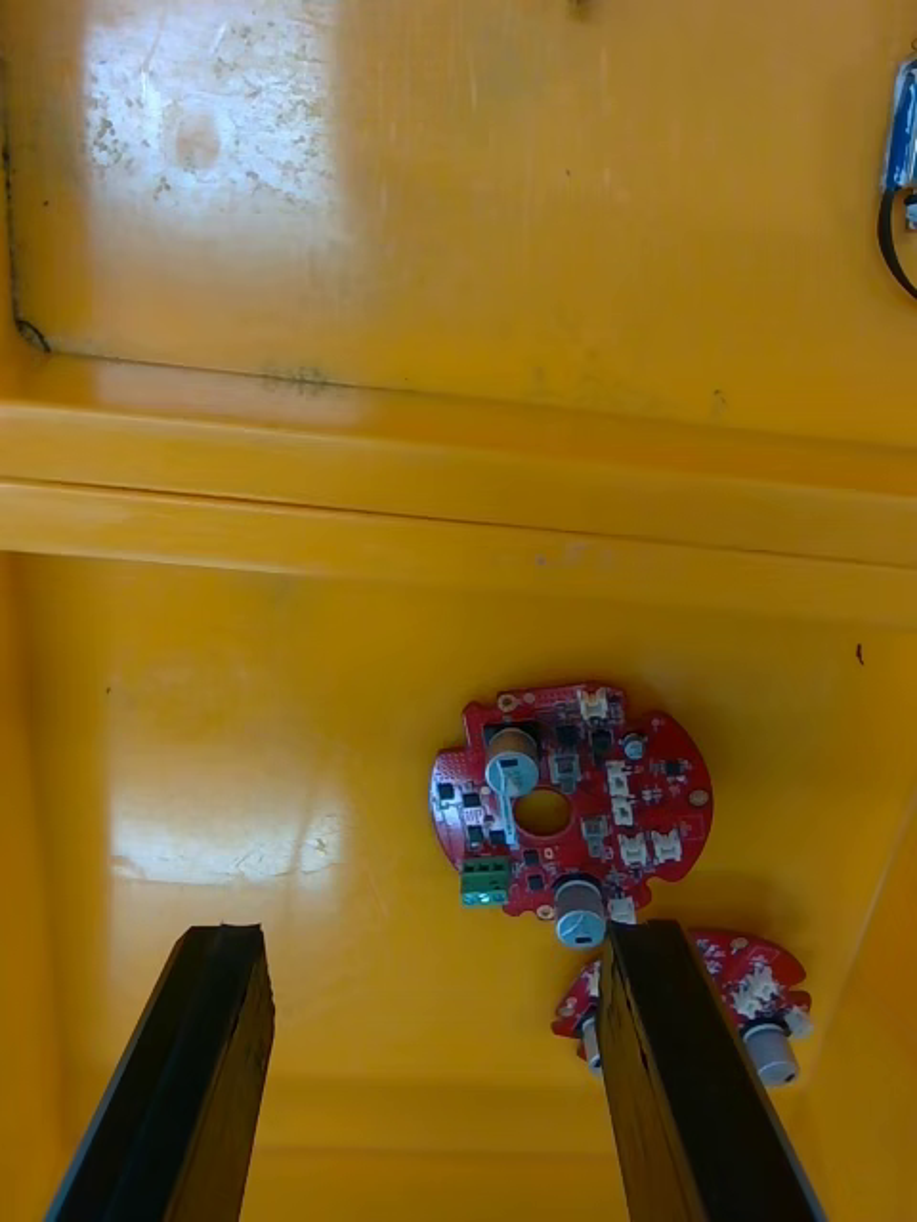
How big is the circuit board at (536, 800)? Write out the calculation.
Physical size ≈ 9.1 cm
Edge pixels: (430, 800), (711, 800)
Size in pixels = 711 - 430 = 281 px
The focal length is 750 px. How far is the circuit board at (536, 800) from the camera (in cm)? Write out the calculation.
Depth = focal length * physical size / size in pixels = 750 * 9.1 / 281 = 24.3 cm
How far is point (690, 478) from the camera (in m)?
0.157
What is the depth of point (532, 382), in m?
0.211
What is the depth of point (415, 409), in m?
0.202
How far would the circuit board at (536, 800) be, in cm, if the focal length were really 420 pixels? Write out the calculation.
Depth = focal length * physical size / size in pixels = 420 * 9.1 / 281 = 13.6 cm
